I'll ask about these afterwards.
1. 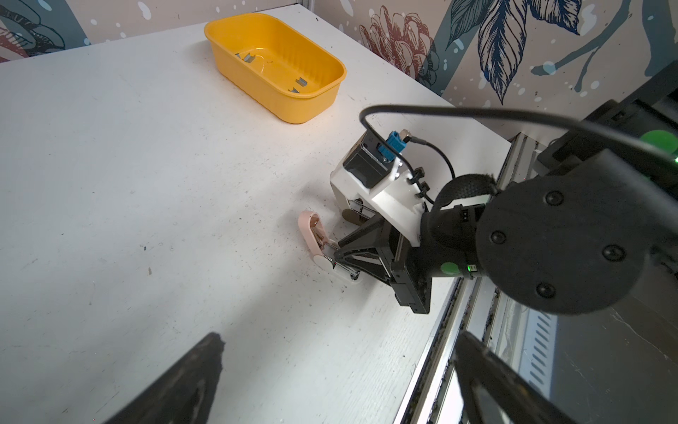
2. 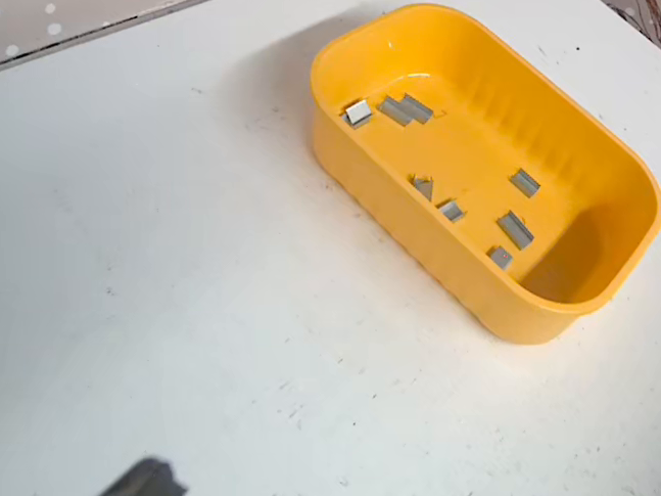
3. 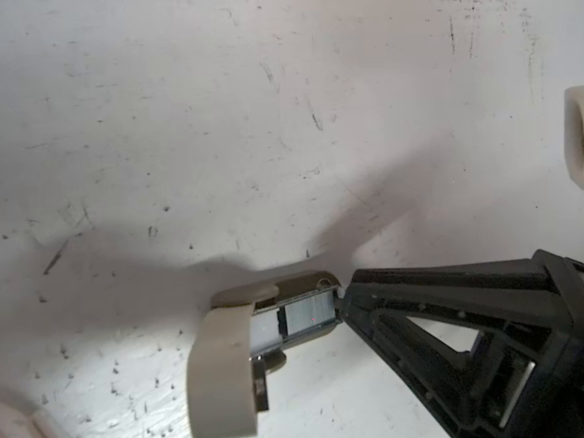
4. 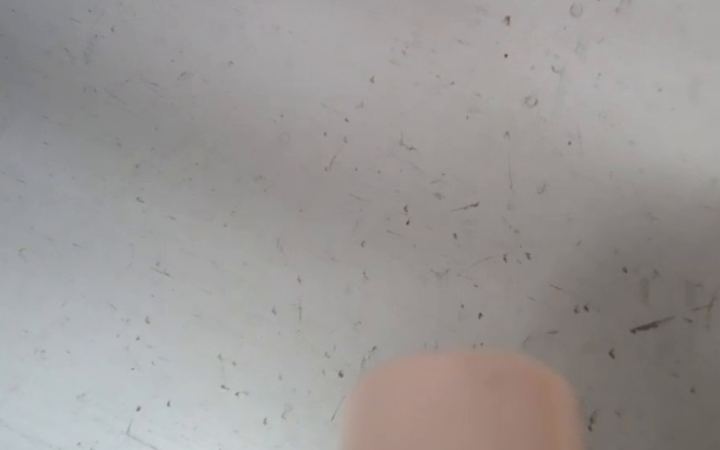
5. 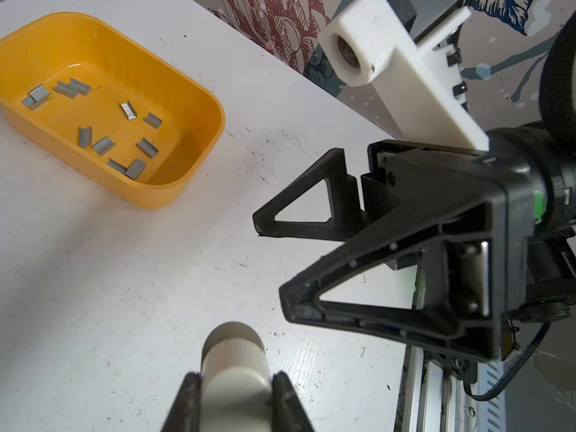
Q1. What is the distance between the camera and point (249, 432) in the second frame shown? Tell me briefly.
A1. Approximately 40.6 cm.

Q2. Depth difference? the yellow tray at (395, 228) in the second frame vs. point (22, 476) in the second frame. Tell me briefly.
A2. Approximately 7.4 cm.

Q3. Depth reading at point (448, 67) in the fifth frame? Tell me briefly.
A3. 16.3 cm or so.

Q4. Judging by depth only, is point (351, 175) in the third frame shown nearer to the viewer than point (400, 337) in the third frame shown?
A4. no

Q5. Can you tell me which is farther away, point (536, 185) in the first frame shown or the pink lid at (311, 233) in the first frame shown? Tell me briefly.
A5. The pink lid at (311, 233) in the first frame shown lies farther out.

